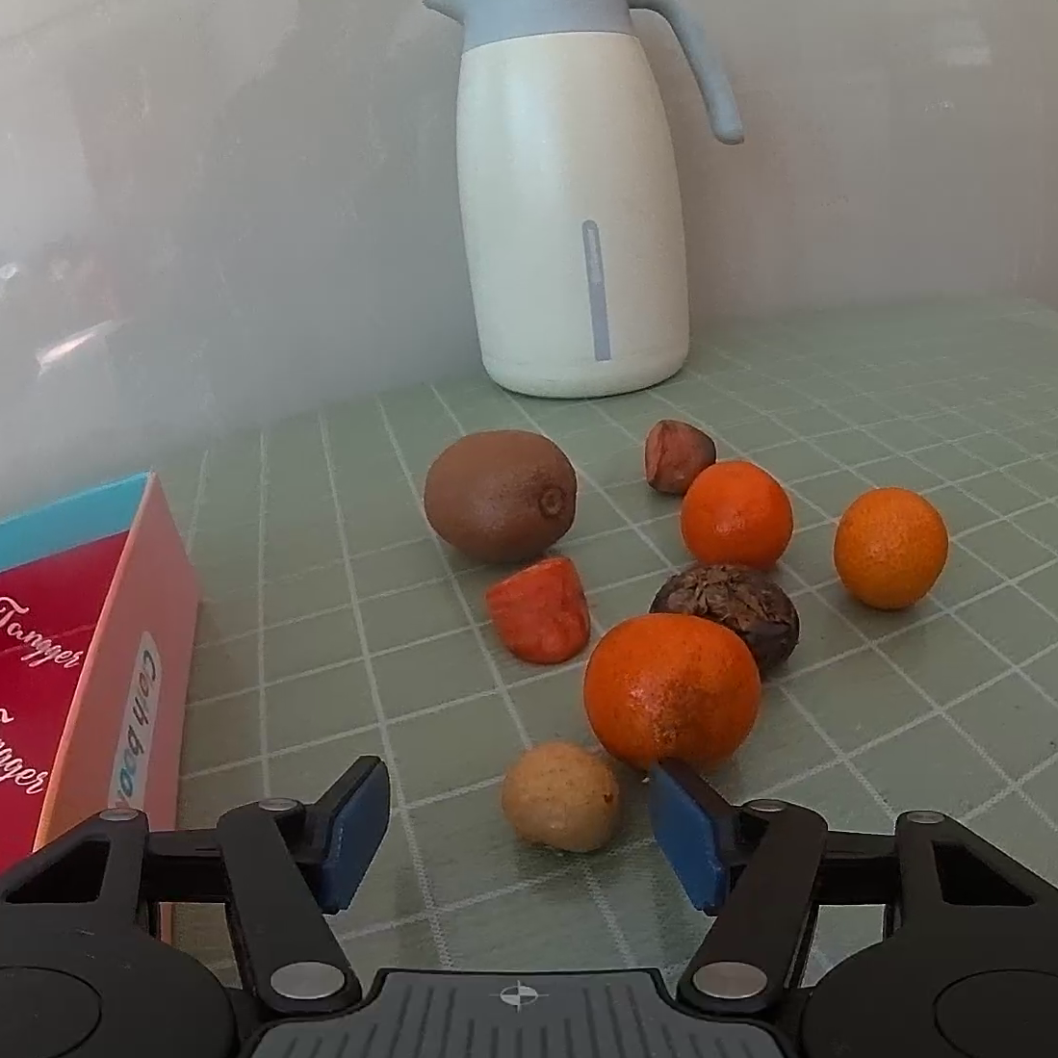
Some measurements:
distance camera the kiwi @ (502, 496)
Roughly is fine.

Roughly 24 cm.

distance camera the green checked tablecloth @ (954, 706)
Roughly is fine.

Roughly 18 cm.

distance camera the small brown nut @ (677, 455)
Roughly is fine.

Roughly 27 cm.

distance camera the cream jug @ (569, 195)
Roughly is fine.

Roughly 32 cm.

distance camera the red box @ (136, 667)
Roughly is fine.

Roughly 18 cm.

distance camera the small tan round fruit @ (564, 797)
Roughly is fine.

Roughly 15 cm.

